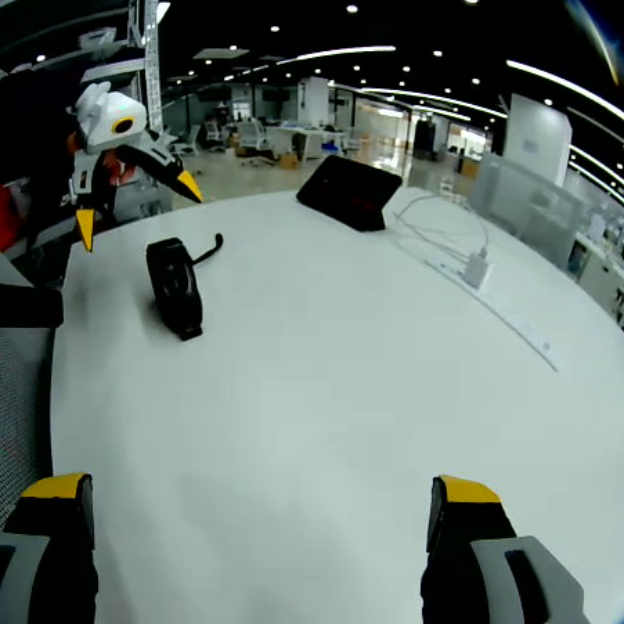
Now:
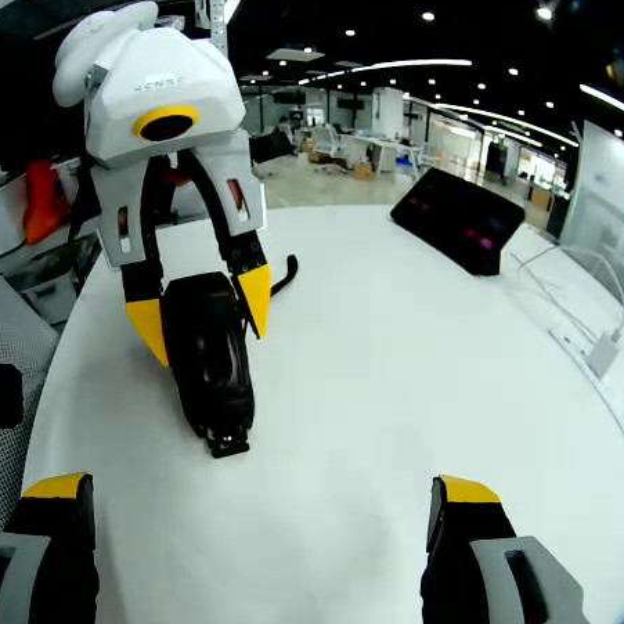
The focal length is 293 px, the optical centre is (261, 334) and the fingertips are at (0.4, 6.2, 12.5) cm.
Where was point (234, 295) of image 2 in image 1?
[186, 249]
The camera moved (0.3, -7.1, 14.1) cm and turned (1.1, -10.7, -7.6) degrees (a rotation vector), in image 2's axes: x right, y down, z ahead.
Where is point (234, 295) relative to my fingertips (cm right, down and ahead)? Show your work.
In image 1: (186, 249)
Lens distortion: too large to triangulate
Depth ≈ 17.0 cm
Right of the camera = (x − centre x) × depth ÷ focal length = (234 − 261) × 17.0 ÷ 293 = -1.6 cm
Down from the camera = (y − centre y) × depth ÷ focal length = (295 − 334) × 17.0 ÷ 293 = -2.3 cm
From the fingertips = (right, down, depth) − fingertips = (-1.6, -2.3, 17.0) − (0.4, 6.2, 12.5) = (-2.0, -8.5, 4.5) cm
Is that point where the fingertips would close? no
